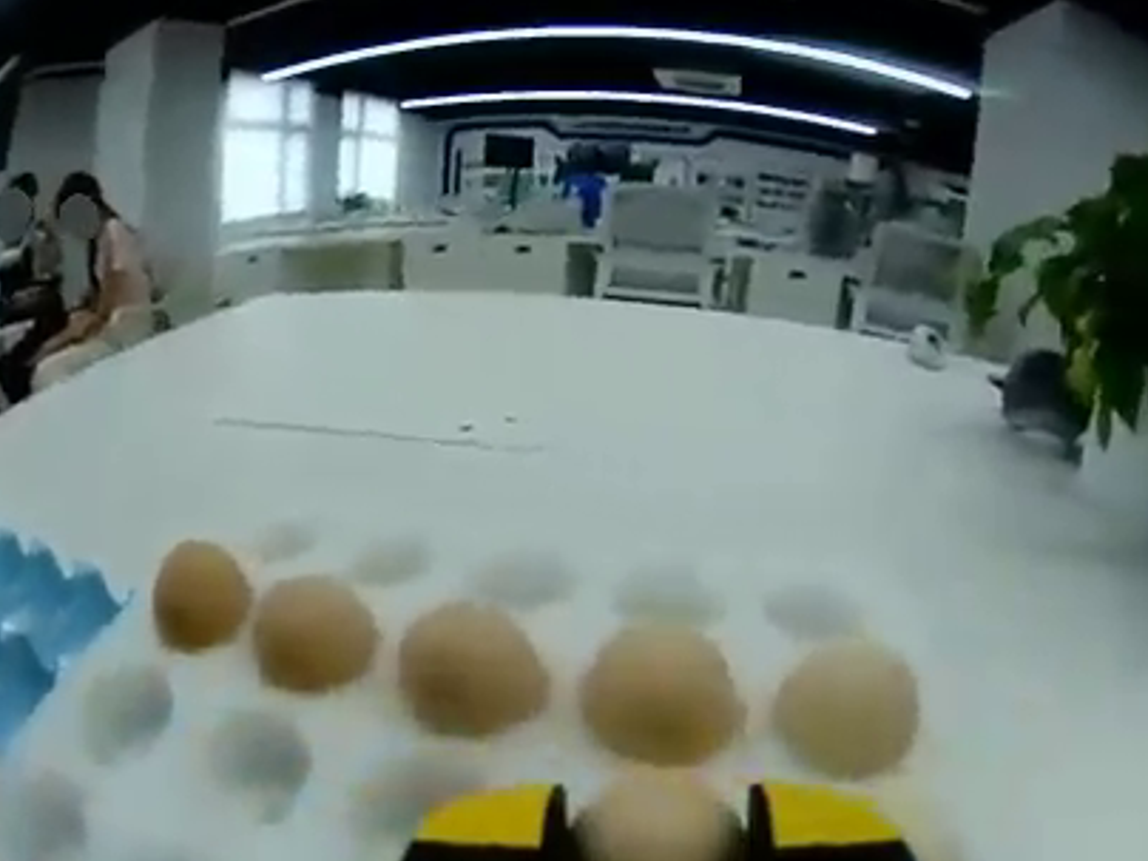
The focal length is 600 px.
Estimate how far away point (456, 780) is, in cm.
13.0
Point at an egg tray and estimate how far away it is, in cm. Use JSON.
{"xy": [200, 802], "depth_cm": 10.5}
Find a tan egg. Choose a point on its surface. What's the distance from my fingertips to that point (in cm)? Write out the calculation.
Where the fingertips would meet: at (707, 754), depth ≈ 12.8 cm
Tan egg: at (660, 700), depth ≈ 14.5 cm
Forward = object depth − fingertip depth = 14.5 − 12.8 = 1.7 cm
Right of the fingertips ≈ -1.1 cm
Down from the fingertips ≈ -0.8 cm
Total distance = √(forward² + right² + down²) = √(1.7² + (-1.1)² + (-0.8)²) = 2.2 cm
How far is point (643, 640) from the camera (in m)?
0.16
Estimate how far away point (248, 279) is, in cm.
247.4
